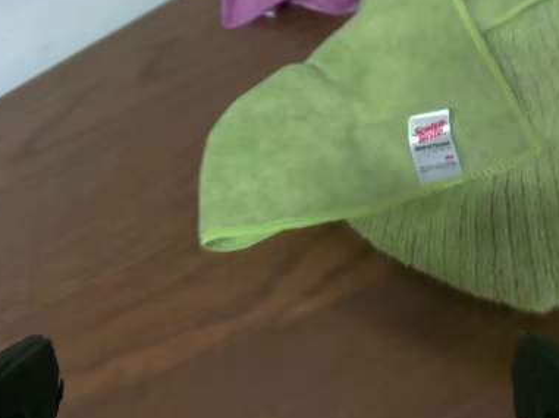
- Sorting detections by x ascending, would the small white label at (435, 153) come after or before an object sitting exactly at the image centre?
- after
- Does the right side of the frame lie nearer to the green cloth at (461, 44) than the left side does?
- yes
